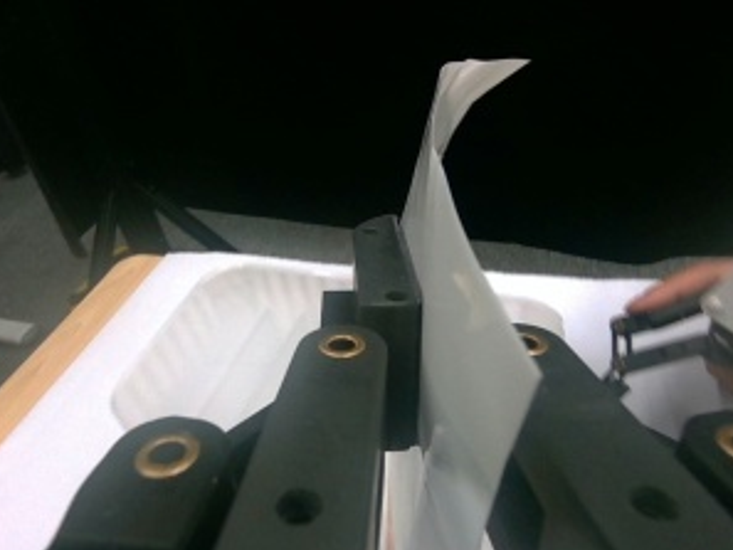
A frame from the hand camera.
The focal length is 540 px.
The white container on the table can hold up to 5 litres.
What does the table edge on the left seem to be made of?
Light wood
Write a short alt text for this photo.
A dark robot gripper in the foreground works above a white-covered table, with a person's hand at the right.
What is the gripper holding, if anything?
A thin, pale, bendy sheet
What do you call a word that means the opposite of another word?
An antonym
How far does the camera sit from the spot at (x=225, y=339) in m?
0.37 metres.
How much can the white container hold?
5 litres
